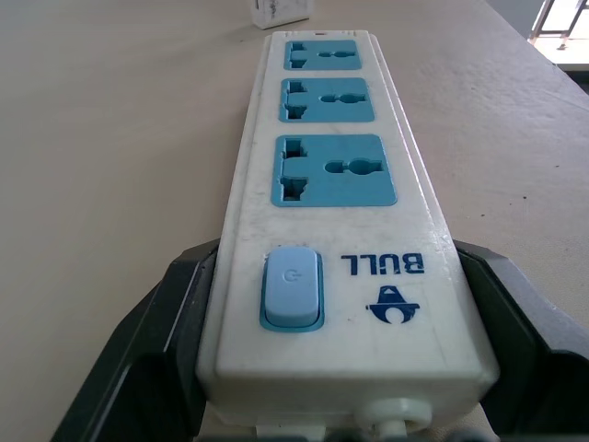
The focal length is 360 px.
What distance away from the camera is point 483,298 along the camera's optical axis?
0.072 m

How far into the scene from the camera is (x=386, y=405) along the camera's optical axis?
6.6 centimetres

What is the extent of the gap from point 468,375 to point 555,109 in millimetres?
191

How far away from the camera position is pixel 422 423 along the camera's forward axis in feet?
0.226

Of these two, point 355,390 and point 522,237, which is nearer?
point 355,390

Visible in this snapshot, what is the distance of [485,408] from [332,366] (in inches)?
1.28

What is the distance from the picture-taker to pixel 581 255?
0.398 ft

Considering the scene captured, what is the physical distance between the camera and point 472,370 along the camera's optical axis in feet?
0.208

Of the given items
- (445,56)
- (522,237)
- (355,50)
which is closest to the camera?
(522,237)

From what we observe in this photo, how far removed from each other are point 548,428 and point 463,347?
0.060 feet

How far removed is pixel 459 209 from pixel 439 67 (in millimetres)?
136

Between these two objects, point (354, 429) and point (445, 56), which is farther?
point (445, 56)

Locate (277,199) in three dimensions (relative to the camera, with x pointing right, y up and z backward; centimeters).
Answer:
(-0.4, 0.6, -9.3)

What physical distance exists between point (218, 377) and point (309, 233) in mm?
36

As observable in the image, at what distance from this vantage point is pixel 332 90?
13.1cm

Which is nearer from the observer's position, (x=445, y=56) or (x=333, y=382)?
(x=333, y=382)

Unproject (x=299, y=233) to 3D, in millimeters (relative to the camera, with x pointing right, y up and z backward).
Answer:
(1, -3, -84)

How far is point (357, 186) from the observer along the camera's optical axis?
95mm

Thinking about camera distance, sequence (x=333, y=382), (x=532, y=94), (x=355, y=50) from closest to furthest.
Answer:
(x=333, y=382)
(x=355, y=50)
(x=532, y=94)

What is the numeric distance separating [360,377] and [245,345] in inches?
0.84

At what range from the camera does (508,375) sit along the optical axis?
6.4 cm

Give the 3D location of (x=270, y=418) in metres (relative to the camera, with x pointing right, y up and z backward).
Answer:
(-0.005, -0.041, -0.075)

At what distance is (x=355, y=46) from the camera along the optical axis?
0.162 m
